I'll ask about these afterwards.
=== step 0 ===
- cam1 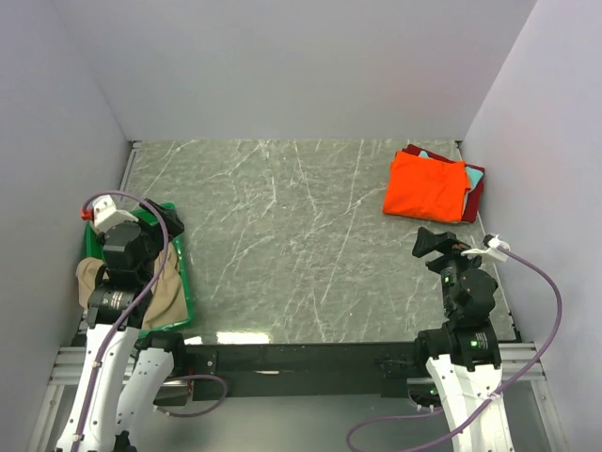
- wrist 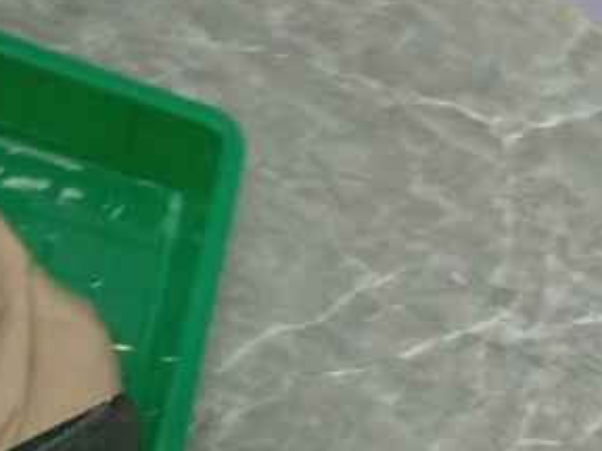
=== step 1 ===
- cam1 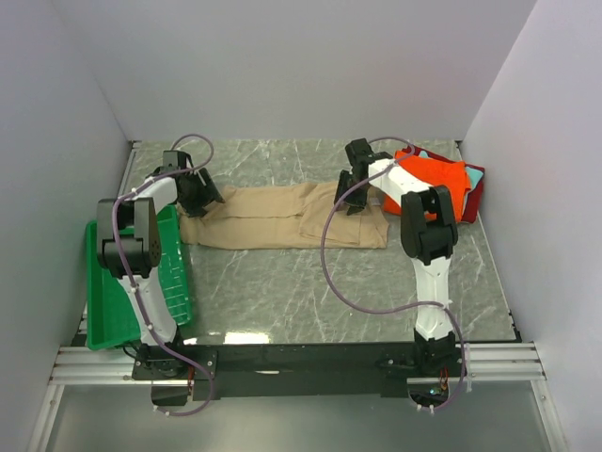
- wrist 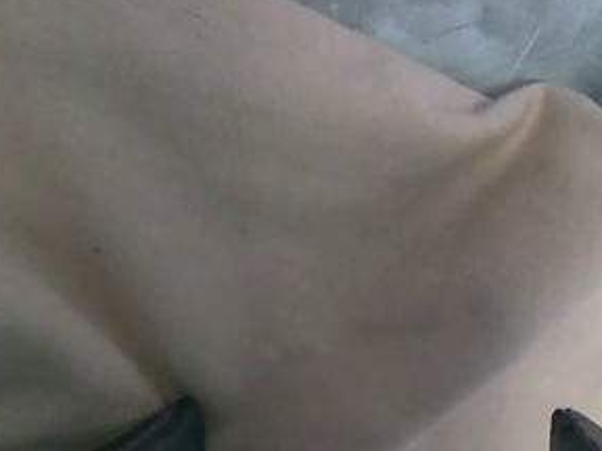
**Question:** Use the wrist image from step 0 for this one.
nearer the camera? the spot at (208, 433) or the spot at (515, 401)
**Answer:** Going with the spot at (208, 433).

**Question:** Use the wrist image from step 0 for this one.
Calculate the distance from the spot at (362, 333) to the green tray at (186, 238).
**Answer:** Approximately 11 cm.

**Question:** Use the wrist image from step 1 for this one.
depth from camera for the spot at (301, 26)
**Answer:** Around 14 cm.

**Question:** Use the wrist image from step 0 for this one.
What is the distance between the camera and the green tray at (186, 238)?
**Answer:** About 39 cm from the camera.

